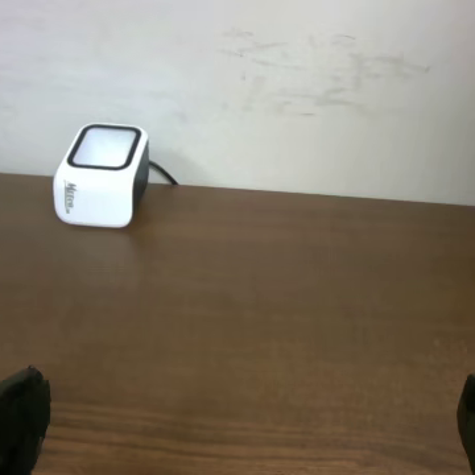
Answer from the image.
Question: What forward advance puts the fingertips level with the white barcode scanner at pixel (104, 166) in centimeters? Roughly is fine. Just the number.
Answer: 41

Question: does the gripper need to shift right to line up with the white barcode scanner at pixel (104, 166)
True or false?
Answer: false

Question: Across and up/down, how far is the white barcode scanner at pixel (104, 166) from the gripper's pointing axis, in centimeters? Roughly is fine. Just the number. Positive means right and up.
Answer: (-17, -6)

